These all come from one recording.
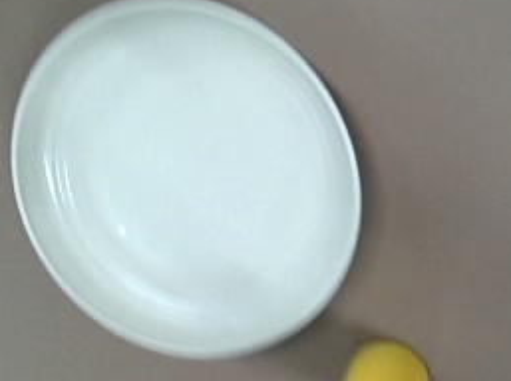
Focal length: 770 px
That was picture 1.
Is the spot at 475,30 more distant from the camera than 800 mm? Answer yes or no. No.
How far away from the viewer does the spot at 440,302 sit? About 426 mm.
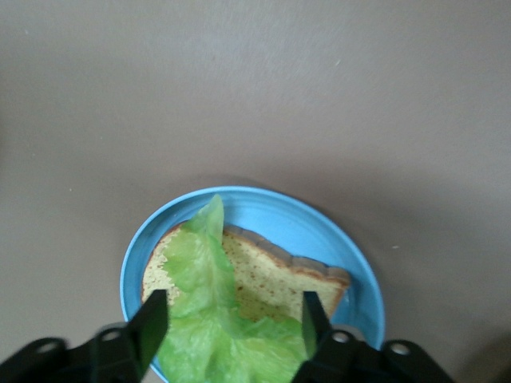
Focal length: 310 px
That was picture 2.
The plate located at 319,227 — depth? About 209 mm.
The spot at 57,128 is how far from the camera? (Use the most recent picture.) About 248 mm.
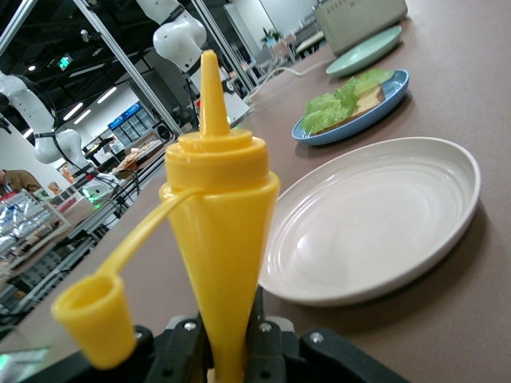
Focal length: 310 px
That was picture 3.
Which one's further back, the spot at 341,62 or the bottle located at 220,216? The spot at 341,62.
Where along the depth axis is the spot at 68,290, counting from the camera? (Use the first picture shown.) About 459 mm.
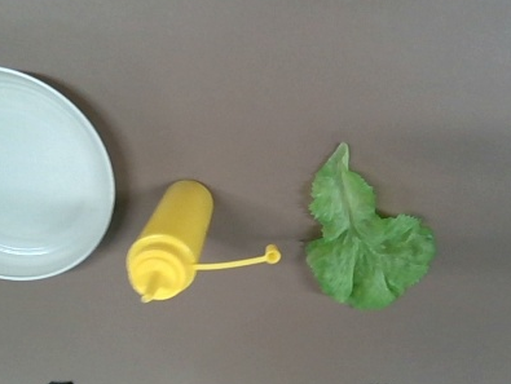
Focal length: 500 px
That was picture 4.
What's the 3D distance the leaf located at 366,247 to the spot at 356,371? About 158 mm.
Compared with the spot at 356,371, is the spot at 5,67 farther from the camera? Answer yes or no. No.
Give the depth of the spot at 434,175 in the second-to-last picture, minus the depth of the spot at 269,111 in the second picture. 48 mm.
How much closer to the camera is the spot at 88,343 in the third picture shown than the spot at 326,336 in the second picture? 34 mm.
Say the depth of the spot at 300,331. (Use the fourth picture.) About 521 mm.
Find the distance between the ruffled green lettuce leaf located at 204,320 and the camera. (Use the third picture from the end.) About 218 mm.
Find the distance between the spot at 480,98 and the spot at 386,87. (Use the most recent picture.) About 85 mm.
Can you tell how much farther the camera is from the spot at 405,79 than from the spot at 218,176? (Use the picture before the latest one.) About 355 mm.
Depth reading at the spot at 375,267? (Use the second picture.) About 223 mm.
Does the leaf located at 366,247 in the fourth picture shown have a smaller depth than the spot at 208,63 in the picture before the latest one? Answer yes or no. No.
